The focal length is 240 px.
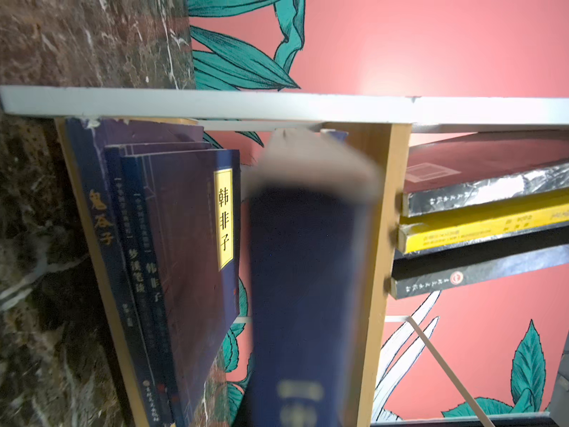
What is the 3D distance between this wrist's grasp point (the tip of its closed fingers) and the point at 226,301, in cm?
17.3

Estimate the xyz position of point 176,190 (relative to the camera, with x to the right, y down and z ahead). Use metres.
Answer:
(-0.070, -0.013, 0.155)

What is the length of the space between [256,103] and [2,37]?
13.1cm

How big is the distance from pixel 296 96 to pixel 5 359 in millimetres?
188

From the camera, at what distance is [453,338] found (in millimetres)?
631

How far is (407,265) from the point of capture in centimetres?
15.5

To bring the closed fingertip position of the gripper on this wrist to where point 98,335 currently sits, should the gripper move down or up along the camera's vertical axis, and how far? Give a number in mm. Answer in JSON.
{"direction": "down", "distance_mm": 33}

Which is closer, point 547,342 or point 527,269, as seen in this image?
point 527,269

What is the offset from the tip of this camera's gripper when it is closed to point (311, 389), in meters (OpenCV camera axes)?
(0.014, 0.018, 0.009)

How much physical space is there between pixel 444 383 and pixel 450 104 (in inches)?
32.68

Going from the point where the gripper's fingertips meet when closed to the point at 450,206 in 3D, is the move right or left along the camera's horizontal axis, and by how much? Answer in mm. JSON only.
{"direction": "right", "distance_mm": 95}

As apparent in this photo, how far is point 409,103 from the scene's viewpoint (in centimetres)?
12.0

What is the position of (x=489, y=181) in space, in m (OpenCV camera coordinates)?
(0.112, -0.016, 0.133)

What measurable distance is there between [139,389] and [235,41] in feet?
1.511

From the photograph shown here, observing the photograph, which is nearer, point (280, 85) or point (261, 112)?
point (261, 112)

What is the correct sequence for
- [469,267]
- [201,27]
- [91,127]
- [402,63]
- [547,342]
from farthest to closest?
[547,342] > [402,63] > [201,27] > [469,267] > [91,127]

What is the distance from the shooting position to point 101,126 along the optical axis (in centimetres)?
11.9

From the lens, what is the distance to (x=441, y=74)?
17.86 inches

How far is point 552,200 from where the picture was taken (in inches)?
5.49

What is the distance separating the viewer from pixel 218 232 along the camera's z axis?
226mm

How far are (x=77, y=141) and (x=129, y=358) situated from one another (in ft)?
0.431

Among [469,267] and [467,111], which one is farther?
[469,267]

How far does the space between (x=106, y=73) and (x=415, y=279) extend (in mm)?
272

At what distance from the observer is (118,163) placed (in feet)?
0.401

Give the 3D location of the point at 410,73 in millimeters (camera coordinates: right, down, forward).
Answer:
(232, -240, 449)

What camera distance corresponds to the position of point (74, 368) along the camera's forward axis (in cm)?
15.4

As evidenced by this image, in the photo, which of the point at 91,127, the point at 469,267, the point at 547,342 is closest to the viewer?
the point at 91,127
